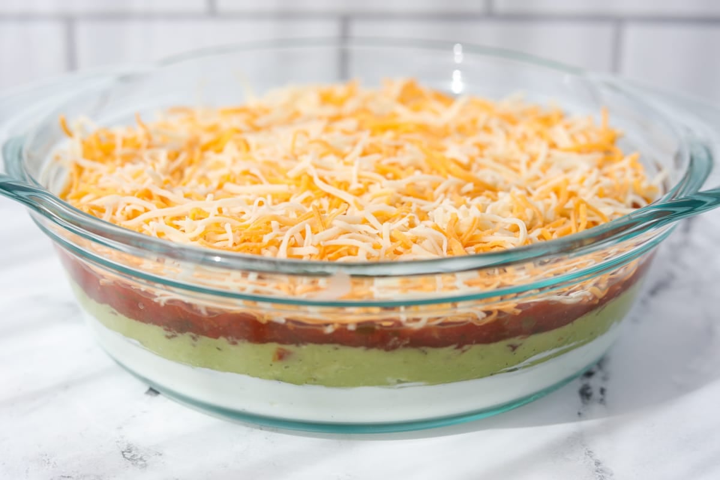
Measure the green avocado layer near (363, 357) for me, longest side. I need it in cm. Just the number.
18.7
Camera distance of the orange shredded cheese near (356, 174)? I need it in cm. Just the number.
42.5
The orange shredded cheese near (356, 174) and the white creamy layer near (355, 396): distance? I need it in cm. Just the number.
9.8
Give the true size of the orange shredded cheese near (356, 174) along its longest axis. I need it in cm. Just the number.
24.1
Estimate the distance from the camera to the green avocado layer near (363, 357). I need it in cm. Just the number.
36.0
How long is the white creamy layer near (355, 396) please? I need it in cm. Just the number.
17.4
